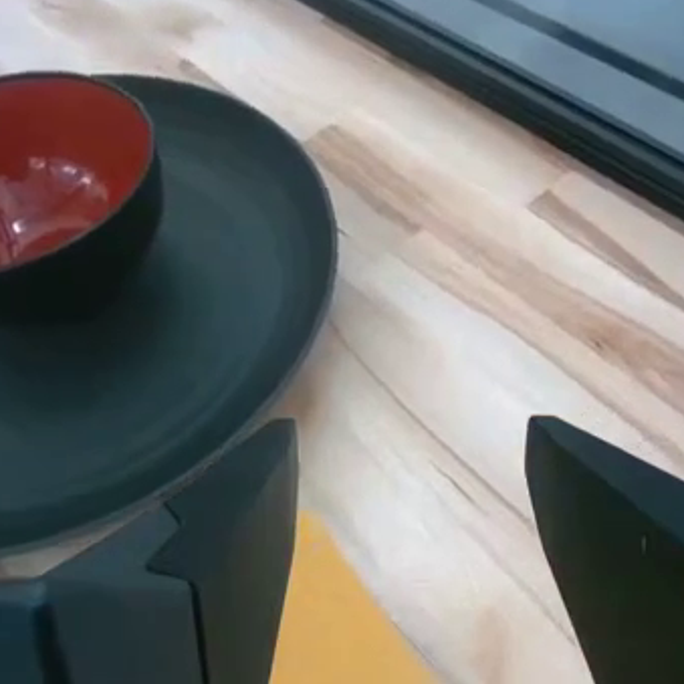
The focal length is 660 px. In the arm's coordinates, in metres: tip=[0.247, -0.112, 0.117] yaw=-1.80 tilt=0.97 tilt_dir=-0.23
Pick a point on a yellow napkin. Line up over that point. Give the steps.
Yellow napkin: pixel (342, 646)
Where the gripper would land: (385, 607)
Gap right in the image ~ -0.014 m
Gap up in the image ~ -0.011 m
Image right, in the arm's axes = (cos(yaw), sin(yaw)) = (cos(-1.80), sin(-1.80)) = (-0.227, -0.974)
Image up, in the arm's axes = (-sin(yaw), cos(yaw)) = (0.974, -0.227)
Move = gap right * image right + gap up * image up = -0.014 * (-0.227, -0.974) + (-0.011) * (0.974, -0.227) = (-0.008, 0.016) m
Goal = tip + move = (0.247, -0.112) + (-0.008, 0.016) = (0.239, -0.096) m
Distance to move = sqrt((-0.008)**2 + 0.016**2) = 0.018 m
Lined up to begin with (within 0.02 m)? 0.018 < 0.02, so yes
